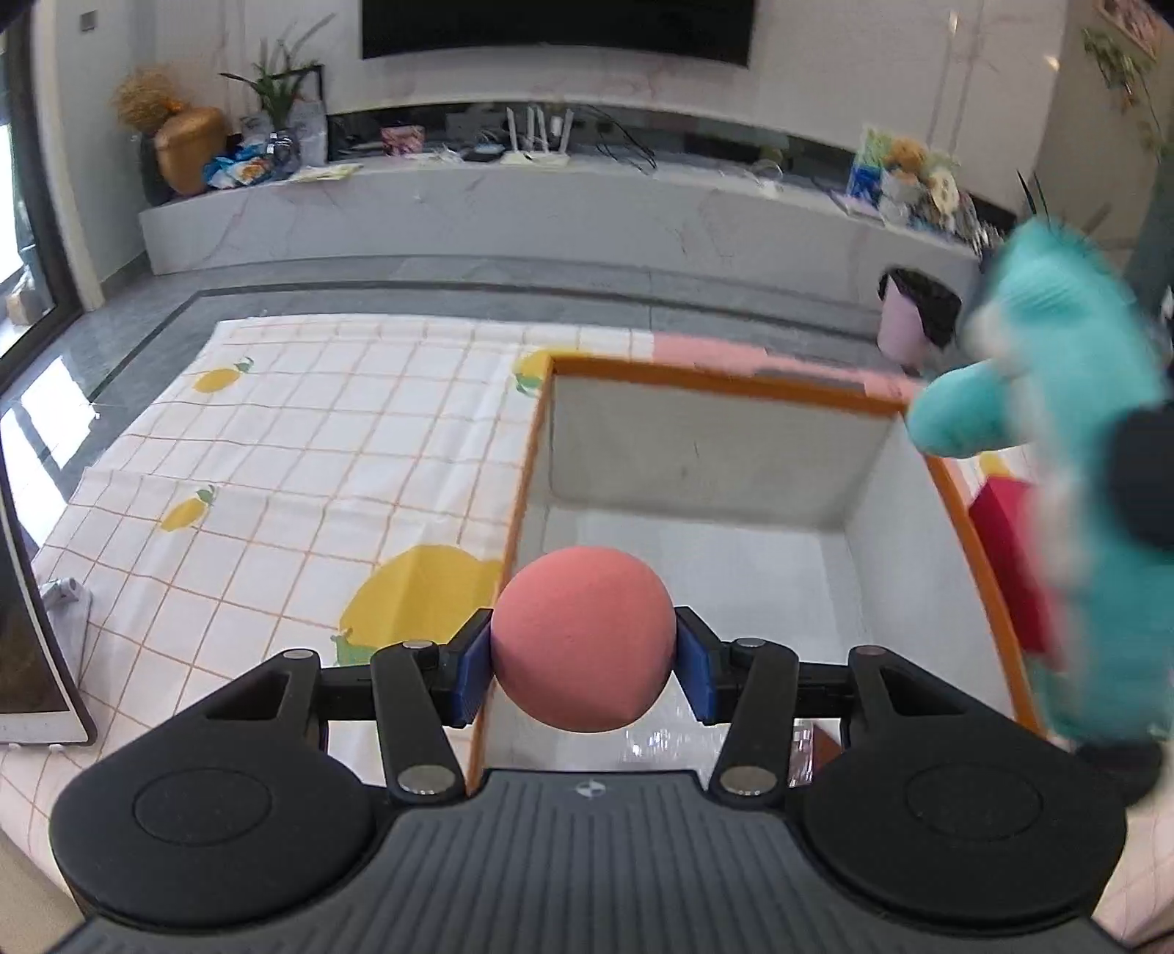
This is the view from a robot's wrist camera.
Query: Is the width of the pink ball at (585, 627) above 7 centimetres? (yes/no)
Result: no
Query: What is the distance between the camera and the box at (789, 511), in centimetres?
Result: 34.4 centimetres
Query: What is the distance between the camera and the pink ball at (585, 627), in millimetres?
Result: 123 millimetres
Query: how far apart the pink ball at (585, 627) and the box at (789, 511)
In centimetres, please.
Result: 25.8 centimetres
